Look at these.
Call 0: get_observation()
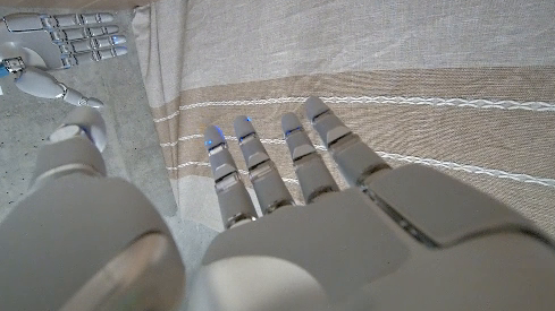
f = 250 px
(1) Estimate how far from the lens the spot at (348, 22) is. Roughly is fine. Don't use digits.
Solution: Fifty-one centimetres
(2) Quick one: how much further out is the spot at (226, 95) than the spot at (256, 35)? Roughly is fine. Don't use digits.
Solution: Twelve centimetres
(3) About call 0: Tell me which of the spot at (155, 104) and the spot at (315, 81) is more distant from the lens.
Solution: The spot at (155, 104)
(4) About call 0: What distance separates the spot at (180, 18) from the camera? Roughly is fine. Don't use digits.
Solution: Seventy-eight centimetres
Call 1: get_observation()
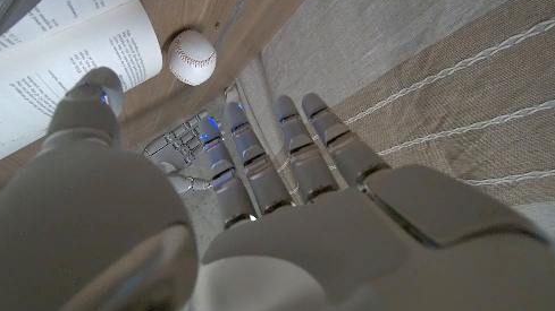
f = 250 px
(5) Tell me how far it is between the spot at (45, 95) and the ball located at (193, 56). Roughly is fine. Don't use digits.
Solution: Eighteen centimetres
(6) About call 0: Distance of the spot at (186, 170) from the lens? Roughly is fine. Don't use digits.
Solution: One hundred two centimetres
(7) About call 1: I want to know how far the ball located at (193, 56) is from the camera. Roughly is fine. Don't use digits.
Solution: Thirty-four centimetres
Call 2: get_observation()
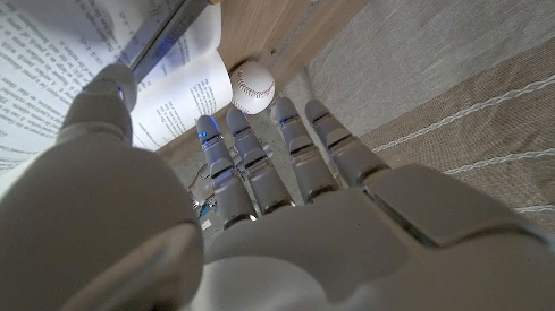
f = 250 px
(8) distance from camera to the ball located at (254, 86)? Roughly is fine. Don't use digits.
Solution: Thirty-six centimetres
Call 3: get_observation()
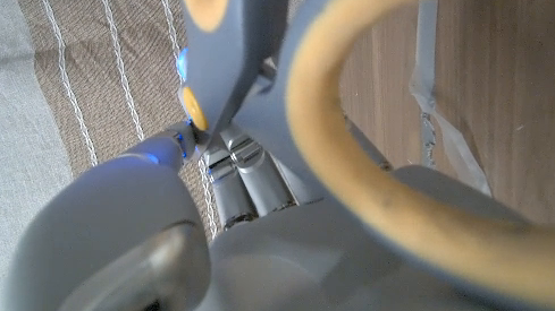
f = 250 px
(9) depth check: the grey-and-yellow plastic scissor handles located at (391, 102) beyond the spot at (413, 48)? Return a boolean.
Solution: True
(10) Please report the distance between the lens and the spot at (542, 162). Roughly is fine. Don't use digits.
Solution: Fifteen centimetres
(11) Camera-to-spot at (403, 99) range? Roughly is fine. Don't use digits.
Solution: Twenty-six centimetres
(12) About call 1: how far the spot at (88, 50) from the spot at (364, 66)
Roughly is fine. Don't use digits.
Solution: Fifty-six centimetres
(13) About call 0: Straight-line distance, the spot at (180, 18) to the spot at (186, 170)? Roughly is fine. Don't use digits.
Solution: Fifty-three centimetres
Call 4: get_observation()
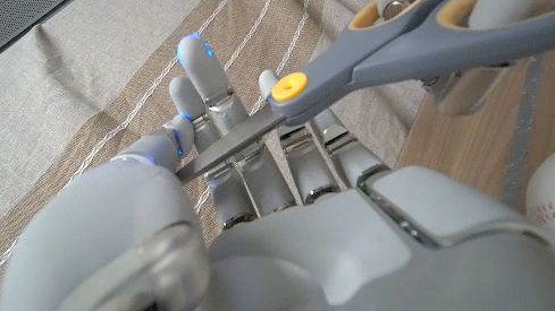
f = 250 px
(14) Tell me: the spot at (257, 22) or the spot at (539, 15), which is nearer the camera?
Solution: The spot at (539, 15)
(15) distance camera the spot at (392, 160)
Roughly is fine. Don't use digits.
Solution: Fifty-six centimetres
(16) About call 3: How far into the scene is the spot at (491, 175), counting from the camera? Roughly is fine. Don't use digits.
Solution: Eighteen centimetres
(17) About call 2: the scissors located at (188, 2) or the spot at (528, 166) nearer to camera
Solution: The scissors located at (188, 2)
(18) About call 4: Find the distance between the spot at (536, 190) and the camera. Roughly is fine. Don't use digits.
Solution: Sixteen centimetres
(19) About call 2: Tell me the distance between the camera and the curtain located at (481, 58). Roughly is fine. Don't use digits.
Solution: Forty-nine centimetres
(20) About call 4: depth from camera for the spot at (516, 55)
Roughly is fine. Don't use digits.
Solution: Nine centimetres
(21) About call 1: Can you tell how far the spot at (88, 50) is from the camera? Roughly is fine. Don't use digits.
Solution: Twenty centimetres
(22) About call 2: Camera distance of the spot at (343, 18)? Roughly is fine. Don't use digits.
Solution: Fifty-five centimetres
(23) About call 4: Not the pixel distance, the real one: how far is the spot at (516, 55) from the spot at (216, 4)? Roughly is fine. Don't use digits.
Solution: Sixty-seven centimetres
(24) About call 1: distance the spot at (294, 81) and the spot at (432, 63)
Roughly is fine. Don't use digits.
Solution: Thirty-six centimetres
